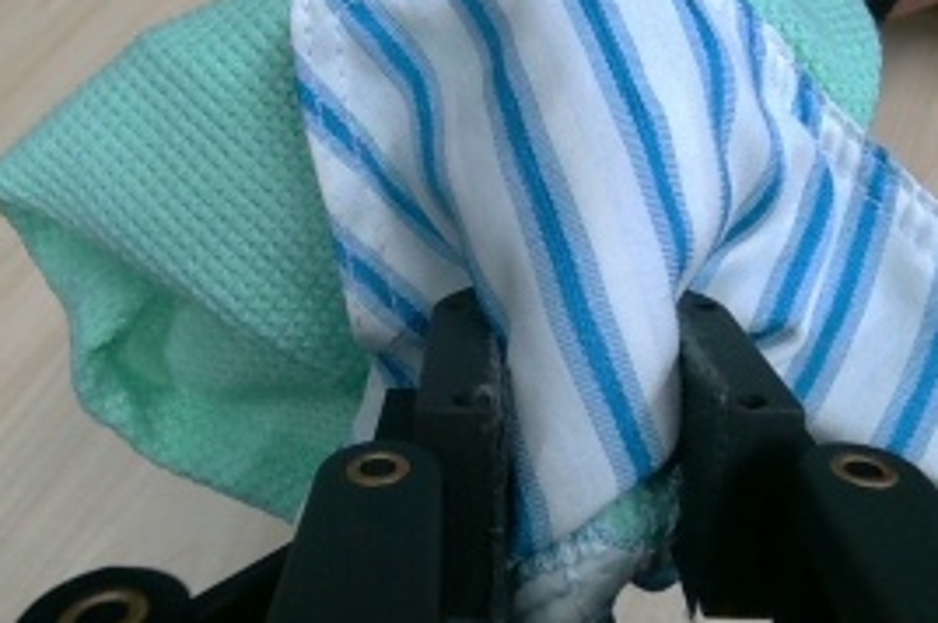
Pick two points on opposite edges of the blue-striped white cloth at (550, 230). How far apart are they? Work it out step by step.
True size ~ 7.6 cm
Edge pixels: (345, 268), (899, 168)
Size in the image = sqrt((899 - 345)**2 + (268 - 168)**2) = 563 px
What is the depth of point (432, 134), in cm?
9.5
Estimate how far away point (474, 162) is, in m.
0.090
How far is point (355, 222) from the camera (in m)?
0.098
